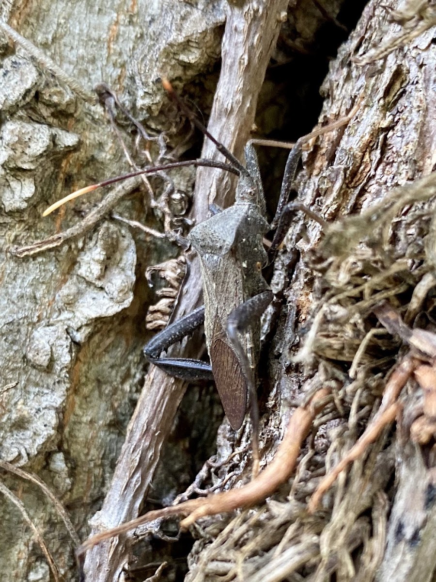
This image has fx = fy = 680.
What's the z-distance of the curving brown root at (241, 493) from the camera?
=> Around 2.2 inches
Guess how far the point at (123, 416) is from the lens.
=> Around 3.2 inches
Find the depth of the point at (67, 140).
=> Around 3.0 inches
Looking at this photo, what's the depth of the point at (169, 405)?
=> Around 3.0 inches
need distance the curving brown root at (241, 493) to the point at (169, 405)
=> Around 0.9 inches
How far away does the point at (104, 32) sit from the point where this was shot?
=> Around 3.1 inches
